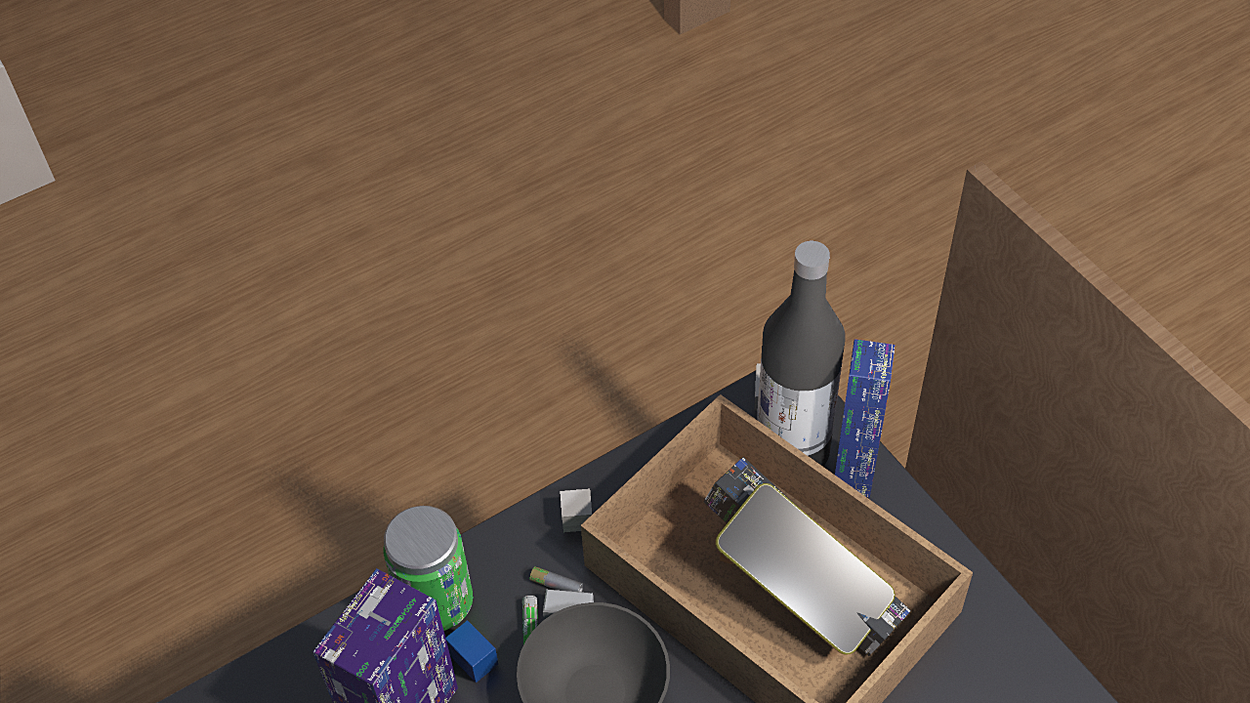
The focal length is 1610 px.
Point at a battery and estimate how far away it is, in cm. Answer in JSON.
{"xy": [555, 580], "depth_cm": 153.2}
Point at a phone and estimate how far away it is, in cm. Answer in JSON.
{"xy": [805, 568], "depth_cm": 145.0}
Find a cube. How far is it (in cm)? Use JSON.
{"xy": [575, 509], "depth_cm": 156.2}
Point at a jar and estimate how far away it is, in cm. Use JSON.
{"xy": [430, 559], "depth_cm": 142.5}
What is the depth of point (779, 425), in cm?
154.5
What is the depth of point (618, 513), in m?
1.531
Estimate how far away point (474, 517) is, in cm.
268.2
